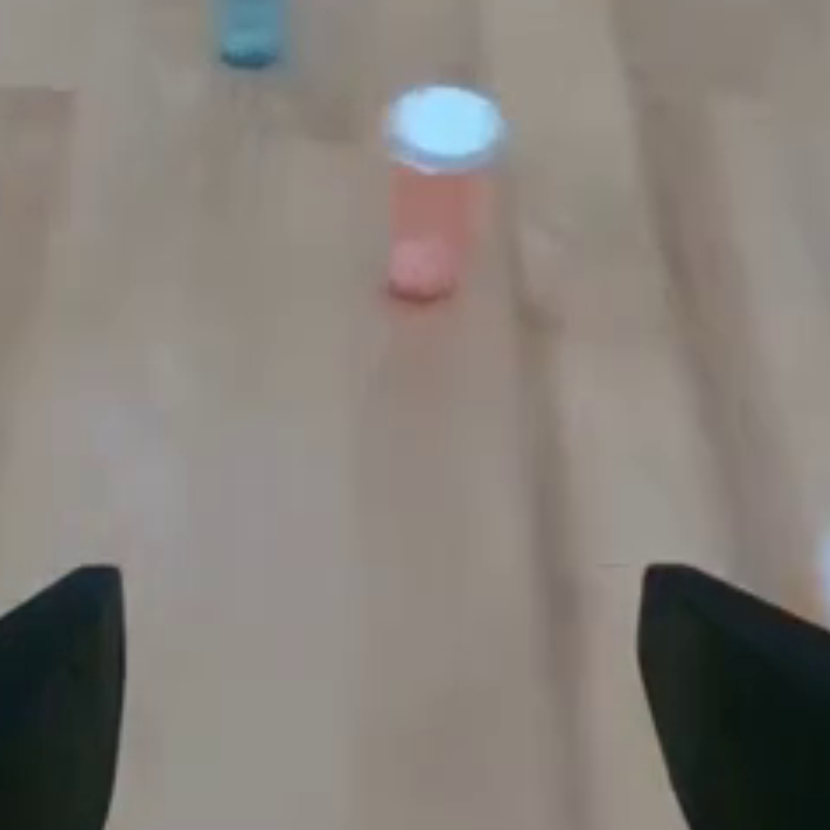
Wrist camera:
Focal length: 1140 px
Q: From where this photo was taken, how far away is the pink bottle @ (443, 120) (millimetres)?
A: 290 millimetres.
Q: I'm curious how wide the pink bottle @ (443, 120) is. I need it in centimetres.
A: 2.4 centimetres.
